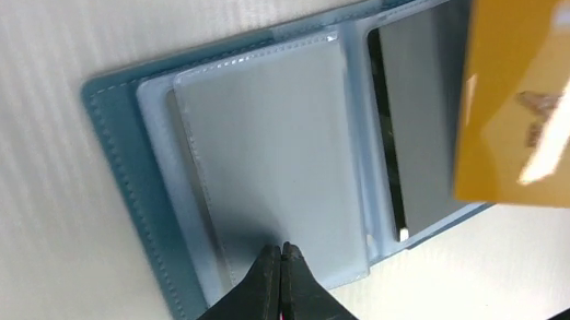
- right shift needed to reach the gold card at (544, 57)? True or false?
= true
